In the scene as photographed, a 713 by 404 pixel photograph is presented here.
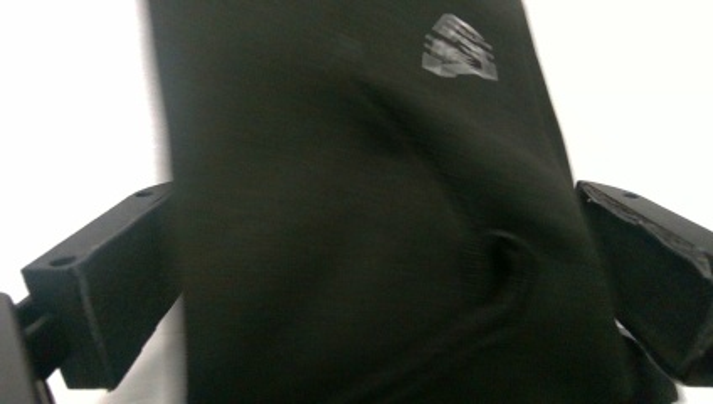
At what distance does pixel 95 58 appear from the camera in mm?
113

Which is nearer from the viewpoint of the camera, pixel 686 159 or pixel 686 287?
pixel 686 287

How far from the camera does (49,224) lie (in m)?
0.100

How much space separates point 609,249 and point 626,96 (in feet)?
0.256

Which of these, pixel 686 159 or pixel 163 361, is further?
pixel 686 159

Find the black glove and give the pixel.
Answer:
[362, 209]

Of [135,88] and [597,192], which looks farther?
[135,88]

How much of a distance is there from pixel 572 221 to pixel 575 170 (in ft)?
0.108

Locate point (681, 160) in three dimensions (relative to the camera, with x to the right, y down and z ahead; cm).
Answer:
(10.5, -1.3, 11.7)

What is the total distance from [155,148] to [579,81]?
5.23 inches

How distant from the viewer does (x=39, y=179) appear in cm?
10.2

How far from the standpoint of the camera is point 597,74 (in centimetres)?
12.2

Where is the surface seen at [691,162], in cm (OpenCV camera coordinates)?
(10.9, -1.3, 11.7)

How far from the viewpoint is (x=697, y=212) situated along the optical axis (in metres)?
0.113

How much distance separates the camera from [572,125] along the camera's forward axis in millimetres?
116

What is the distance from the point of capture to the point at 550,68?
0.118 meters

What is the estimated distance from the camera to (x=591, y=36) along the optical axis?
0.413ft
